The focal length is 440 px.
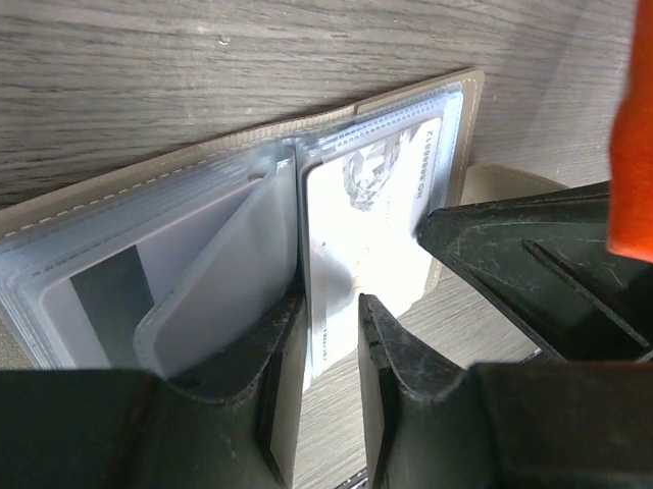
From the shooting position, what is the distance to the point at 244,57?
0.319 feet

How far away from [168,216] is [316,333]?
70 mm

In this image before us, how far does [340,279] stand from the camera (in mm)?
143

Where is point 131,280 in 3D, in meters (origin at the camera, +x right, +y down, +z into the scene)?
(-0.042, 0.008, 0.095)

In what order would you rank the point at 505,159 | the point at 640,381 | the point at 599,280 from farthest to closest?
the point at 505,159, the point at 599,280, the point at 640,381

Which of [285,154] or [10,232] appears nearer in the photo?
[10,232]

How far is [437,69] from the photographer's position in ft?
0.451

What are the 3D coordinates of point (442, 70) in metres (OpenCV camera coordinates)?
(0.037, -0.056, 0.140)

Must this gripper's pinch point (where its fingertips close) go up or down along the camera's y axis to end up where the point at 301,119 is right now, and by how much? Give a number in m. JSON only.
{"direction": "up", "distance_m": 0.051}

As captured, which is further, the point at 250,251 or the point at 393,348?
the point at 250,251

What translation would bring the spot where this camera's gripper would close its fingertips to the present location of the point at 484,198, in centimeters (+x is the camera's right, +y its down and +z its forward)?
(6.4, -3.8, 3.2)

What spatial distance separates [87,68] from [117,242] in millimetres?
33

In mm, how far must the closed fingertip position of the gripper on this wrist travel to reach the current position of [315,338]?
14

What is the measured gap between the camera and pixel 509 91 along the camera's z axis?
0.169m

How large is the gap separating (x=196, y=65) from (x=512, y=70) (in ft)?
0.405

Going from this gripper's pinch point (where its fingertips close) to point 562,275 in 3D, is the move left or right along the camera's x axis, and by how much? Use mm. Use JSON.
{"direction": "right", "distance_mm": 76}

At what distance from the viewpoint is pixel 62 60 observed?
0.254 ft

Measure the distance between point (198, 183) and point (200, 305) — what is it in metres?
0.030

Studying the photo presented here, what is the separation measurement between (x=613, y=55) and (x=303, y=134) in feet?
0.605

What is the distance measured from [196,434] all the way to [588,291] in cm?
13.6

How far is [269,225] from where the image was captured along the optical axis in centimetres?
11.6

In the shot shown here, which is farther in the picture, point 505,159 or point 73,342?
point 505,159

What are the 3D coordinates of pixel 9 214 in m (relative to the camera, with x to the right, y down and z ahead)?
(-0.060, -0.006, 0.084)

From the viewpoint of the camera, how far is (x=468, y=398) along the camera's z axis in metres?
0.033

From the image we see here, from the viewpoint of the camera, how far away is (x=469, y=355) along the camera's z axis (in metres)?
0.314

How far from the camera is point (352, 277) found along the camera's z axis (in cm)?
14.8

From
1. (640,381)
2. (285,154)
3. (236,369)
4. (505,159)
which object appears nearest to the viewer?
(640,381)
